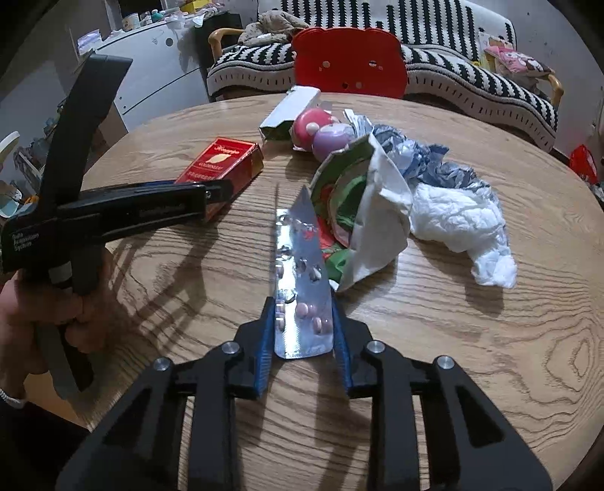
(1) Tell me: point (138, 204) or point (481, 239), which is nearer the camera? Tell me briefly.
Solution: Point (138, 204), by the look of it.
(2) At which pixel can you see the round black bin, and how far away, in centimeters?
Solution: This image doesn't seem to have a round black bin in it.
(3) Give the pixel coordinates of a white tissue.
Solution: (461, 223)
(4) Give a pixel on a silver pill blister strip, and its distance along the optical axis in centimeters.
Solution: (302, 280), 12.9 cm
